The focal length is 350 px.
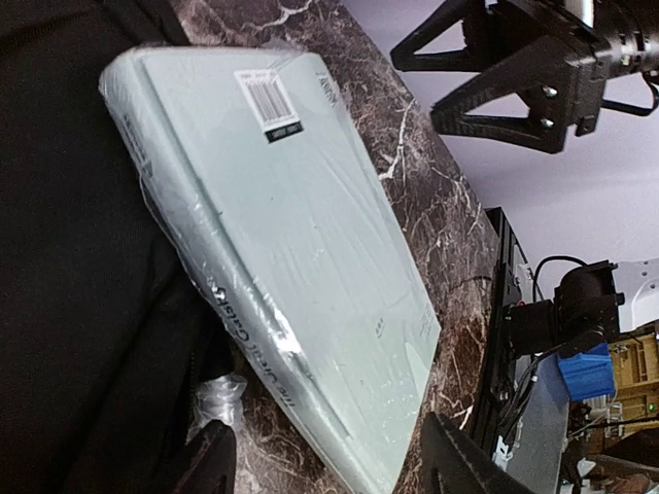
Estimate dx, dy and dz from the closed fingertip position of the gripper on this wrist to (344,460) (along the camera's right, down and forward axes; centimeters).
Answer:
(0.7, 3.3, 3.5)

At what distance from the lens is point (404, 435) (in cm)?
16.8

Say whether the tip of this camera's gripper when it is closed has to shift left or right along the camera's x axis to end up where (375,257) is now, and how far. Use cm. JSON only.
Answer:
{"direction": "right", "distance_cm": 2.6}

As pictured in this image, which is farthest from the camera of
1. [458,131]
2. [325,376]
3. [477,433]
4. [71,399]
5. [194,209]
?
[477,433]

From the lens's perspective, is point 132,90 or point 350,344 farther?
point 350,344

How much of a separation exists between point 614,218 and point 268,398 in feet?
1.92

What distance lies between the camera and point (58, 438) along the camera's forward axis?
63 mm

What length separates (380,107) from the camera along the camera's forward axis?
0.32 meters

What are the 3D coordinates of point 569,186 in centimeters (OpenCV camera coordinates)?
(38.1, -9.4, 44.2)

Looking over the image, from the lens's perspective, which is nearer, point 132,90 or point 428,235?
point 132,90

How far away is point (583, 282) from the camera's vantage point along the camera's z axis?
0.31m

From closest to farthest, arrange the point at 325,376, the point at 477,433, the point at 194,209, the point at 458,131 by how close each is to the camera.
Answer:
the point at 194,209, the point at 325,376, the point at 458,131, the point at 477,433

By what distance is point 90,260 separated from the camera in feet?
0.28

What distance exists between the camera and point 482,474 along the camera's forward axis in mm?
57

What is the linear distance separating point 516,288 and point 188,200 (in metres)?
0.47

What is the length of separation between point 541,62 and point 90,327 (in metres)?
0.20

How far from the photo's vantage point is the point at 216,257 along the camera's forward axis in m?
0.10

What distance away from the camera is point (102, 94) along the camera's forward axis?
0.290 feet

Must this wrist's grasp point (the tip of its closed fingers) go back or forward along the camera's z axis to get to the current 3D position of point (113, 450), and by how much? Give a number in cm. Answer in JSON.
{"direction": "back", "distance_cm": 1.9}

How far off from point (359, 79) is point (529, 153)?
295mm

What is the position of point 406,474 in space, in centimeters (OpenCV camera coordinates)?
(6.1, 16.2, 21.3)

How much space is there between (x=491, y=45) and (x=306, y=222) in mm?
188

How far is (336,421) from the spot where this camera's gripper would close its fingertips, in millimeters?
35

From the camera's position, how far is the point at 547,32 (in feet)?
0.43

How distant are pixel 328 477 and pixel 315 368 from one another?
10.0cm

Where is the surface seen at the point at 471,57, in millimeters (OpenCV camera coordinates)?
(105, -133, 206)

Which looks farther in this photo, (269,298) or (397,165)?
(397,165)
